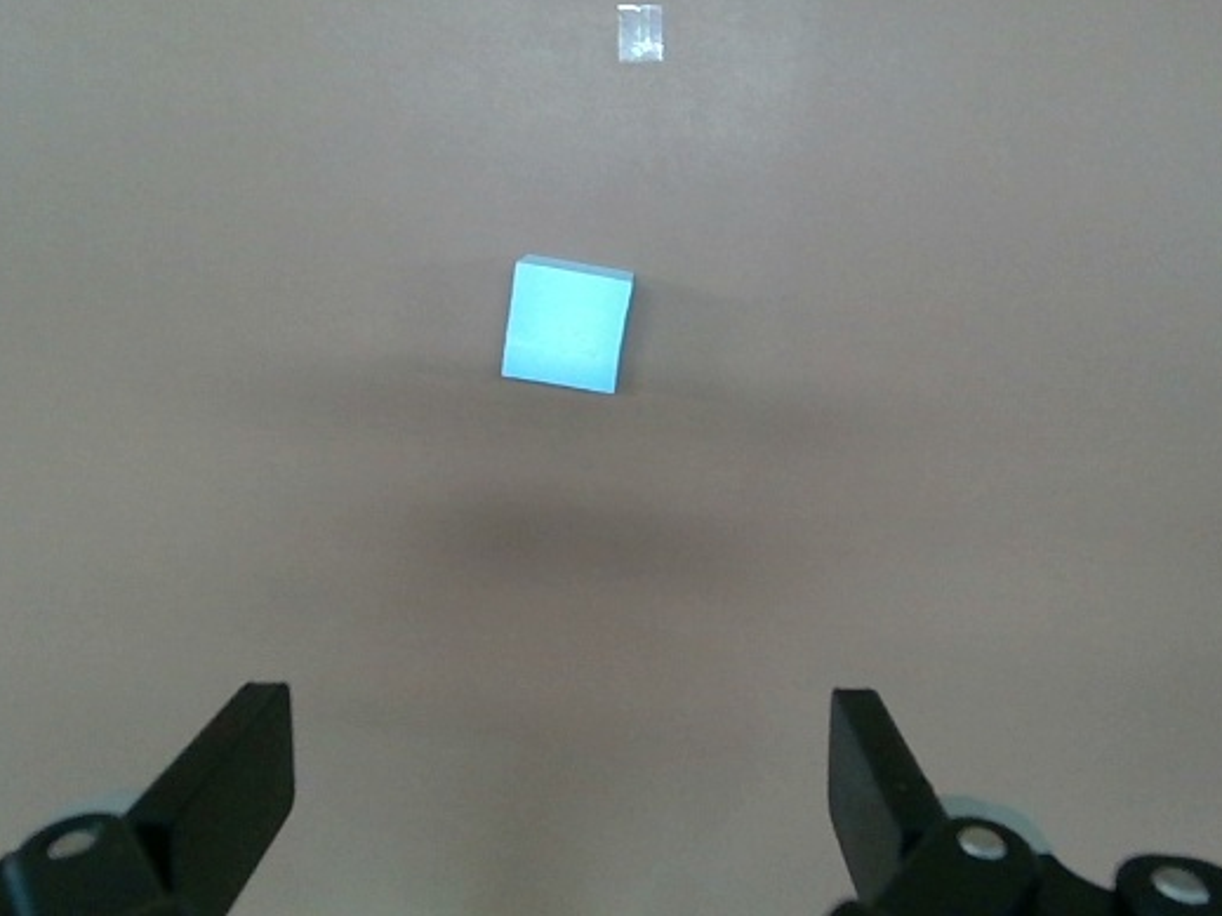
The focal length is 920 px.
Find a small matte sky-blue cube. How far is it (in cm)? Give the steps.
Pixel: (563, 333)
Edges: (556, 385), (576, 262)
Size in pixels = sqrt((576 - 556)^2 + (385 - 262)^2) = 125 px
Real size: about 6.5 cm
Distance = focal length * real size / size in pixels = 920 * 6.5 / 125 = 47.8 cm
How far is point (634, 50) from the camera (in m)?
0.503
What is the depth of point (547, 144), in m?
0.513
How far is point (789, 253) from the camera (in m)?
0.524
